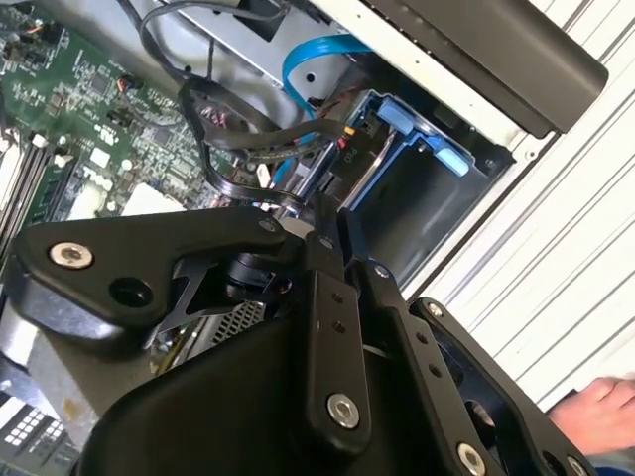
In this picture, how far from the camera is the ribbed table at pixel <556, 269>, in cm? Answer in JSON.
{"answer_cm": 35.5}

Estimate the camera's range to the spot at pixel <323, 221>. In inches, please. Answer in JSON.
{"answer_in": 5.4}

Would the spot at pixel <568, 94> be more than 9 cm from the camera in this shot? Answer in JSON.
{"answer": true}

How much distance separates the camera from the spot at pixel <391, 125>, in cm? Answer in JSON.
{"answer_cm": 17.3}

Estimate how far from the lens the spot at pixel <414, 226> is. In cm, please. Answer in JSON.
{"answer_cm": 23.1}

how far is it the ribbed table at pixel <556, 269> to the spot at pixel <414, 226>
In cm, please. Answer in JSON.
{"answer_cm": 20.7}

